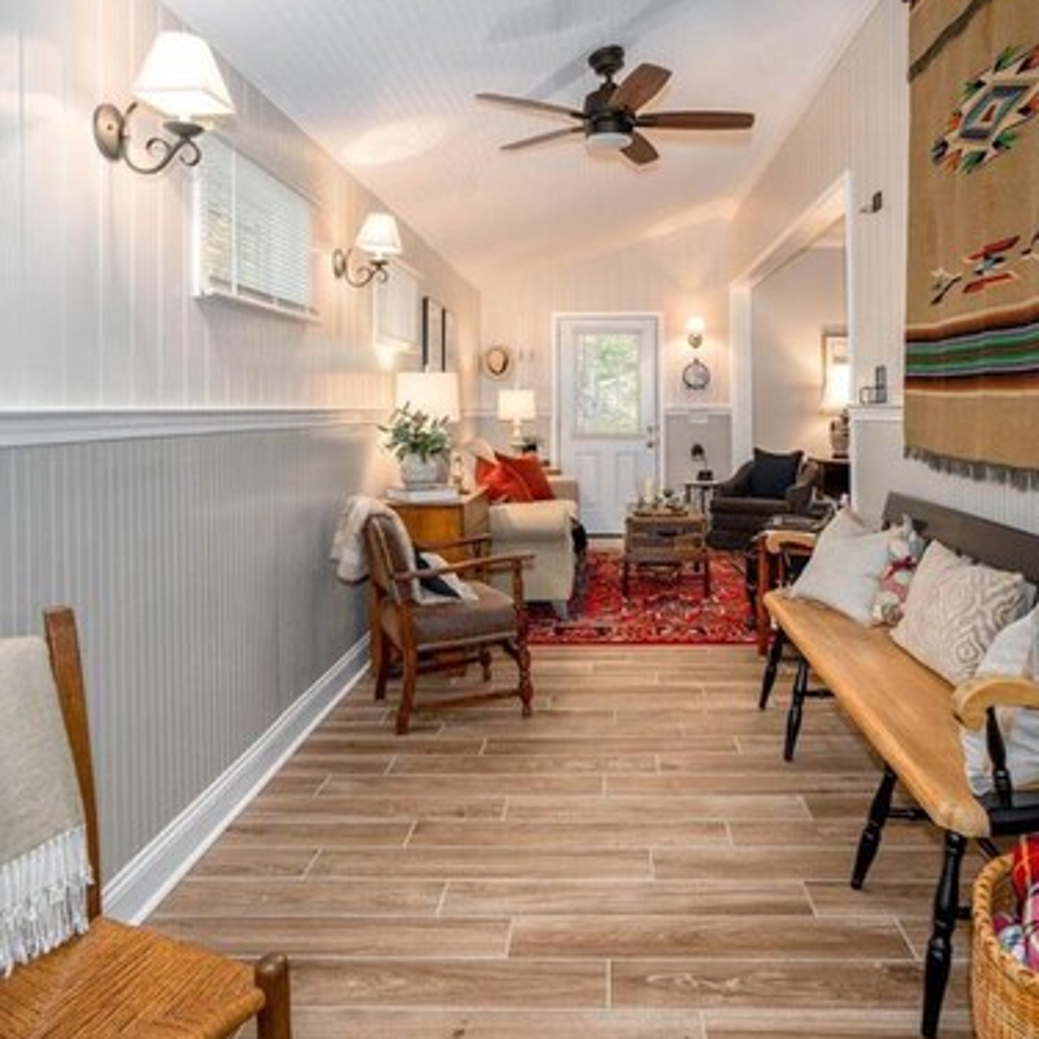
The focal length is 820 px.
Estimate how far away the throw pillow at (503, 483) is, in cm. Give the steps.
Endpoints: (475, 483), (528, 483)
Real size: about 34.1 cm
Size in the image = 528 - 475 = 53 px
Distance = focal length * real size / size in the image = 820 * 34.1 / 53 = 527.6 cm
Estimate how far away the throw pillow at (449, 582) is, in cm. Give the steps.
Endpoints: (418, 593), (475, 593)
Real size: about 24.5 cm
Size in the image = 475 - 418 = 57 px
Distance = focal length * real size / size in the image = 820 * 24.5 / 57 = 352.5 cm
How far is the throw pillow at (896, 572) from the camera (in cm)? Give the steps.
Endpoints: (911, 520), (888, 626)
Real size: about 36.7 cm
Size in the image = sqrt((911 - 888)^2 + (626 - 520)^2) = 108 px
Distance = focal length * real size / size in the image = 820 * 36.7 / 108 = 278.6 cm
